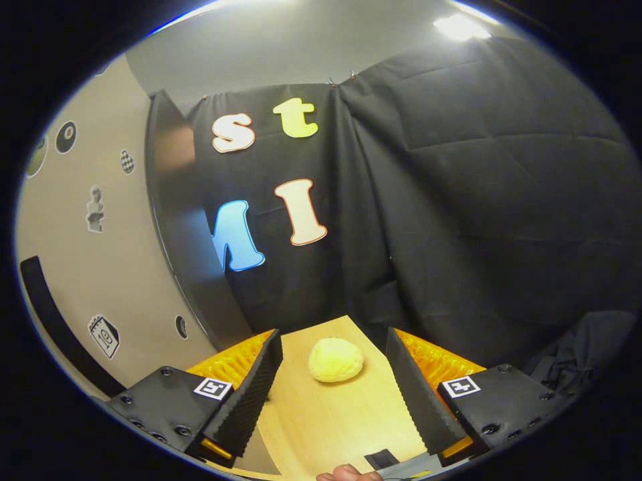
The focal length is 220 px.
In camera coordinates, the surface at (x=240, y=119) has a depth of 803 millimetres.
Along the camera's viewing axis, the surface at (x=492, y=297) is 514 millimetres out.
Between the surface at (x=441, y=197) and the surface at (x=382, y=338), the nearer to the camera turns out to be the surface at (x=441, y=197).
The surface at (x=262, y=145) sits 847 millimetres from the camera.
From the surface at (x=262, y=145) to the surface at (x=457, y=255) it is 928 millimetres.
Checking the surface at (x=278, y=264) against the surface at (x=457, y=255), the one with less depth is the surface at (x=457, y=255).
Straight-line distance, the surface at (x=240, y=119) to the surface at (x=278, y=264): 784 millimetres.
